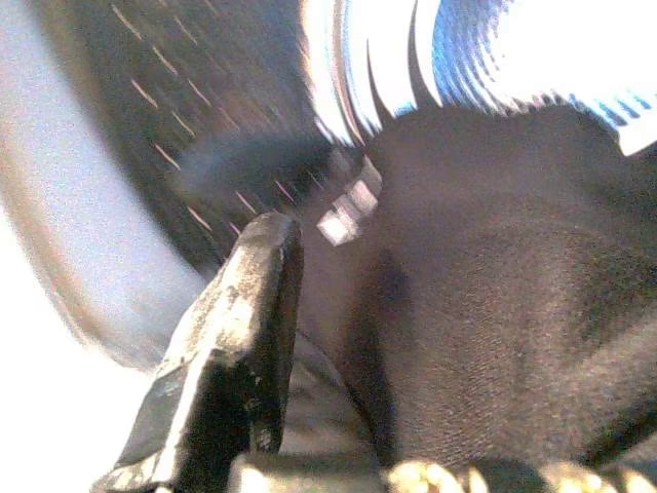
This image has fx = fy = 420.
- Under 20 cm from the camera, the spot at pixel column 530, row 225?
- Yes.
- Under 7.3 cm from the camera, the spot at pixel column 172, row 365?
- Yes.
- Under 3.2 cm from the camera, the spot at pixel column 466, row 428?
- No.
